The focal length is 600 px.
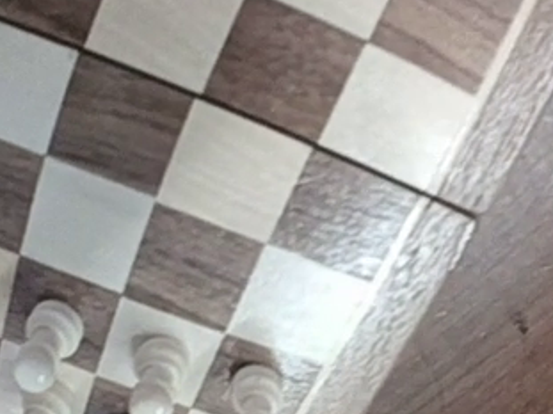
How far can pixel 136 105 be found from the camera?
14.1cm

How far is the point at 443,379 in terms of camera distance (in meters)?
0.205

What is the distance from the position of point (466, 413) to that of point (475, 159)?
0.371 feet

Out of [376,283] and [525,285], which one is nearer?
[376,283]

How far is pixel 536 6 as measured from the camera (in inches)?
5.32

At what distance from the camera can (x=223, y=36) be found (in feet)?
0.446

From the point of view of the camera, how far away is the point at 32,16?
0.132 m

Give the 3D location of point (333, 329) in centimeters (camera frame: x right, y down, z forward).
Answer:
(1.6, 3.4, 16.6)

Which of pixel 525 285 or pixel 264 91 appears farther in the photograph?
pixel 525 285

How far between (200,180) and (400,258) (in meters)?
0.057

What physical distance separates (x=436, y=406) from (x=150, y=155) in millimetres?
141

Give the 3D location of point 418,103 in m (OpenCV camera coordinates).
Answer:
(0.035, -0.026, 0.143)

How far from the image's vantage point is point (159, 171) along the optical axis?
147 millimetres

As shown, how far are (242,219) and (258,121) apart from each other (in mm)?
26

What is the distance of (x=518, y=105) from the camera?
0.473 ft

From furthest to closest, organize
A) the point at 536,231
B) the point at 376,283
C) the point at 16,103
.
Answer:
the point at 536,231, the point at 376,283, the point at 16,103

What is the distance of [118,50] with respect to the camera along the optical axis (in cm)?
13.6

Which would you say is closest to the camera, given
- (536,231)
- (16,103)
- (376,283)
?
(16,103)

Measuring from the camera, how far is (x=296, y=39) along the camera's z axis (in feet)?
0.450

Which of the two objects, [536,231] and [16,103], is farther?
[536,231]

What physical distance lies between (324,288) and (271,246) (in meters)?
0.019

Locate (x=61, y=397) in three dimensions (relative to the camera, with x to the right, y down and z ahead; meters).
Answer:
(-0.065, 0.056, 0.166)

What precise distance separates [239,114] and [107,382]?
0.090 m
